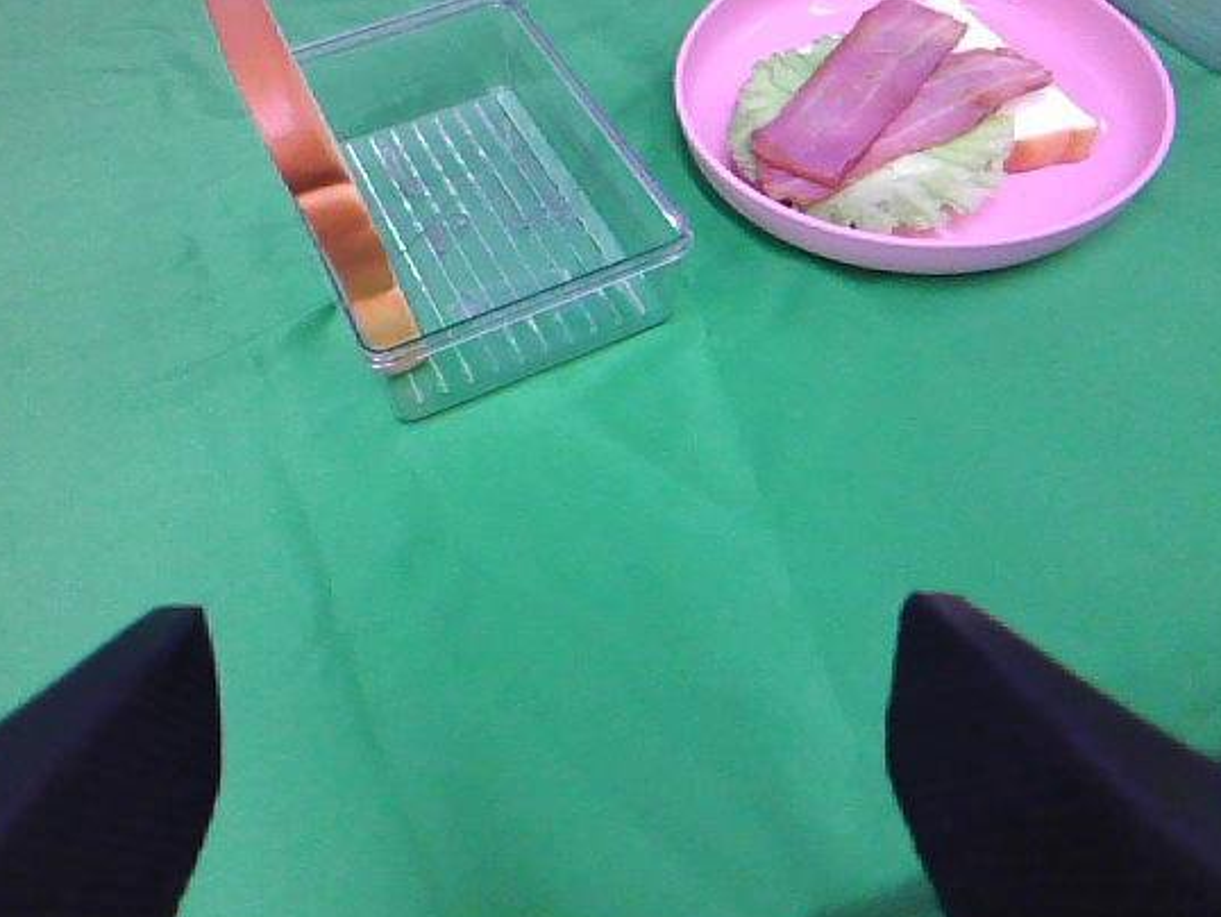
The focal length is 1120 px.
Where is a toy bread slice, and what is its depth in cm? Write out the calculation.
Pixel: (305, 148)
Opposite edges: (285, 178), (340, 151)
Apparent span = sqrt((340 - 285)^2 + (178 - 151)^2) = 61 px
Physical span ≈ 2.0 cm
Distance from the camera = focal length * physical span / apparent span = 1120 * 2.0 / 61 = 36.7 cm
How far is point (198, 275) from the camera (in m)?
0.493
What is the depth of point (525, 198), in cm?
50.9
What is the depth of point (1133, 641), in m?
0.366
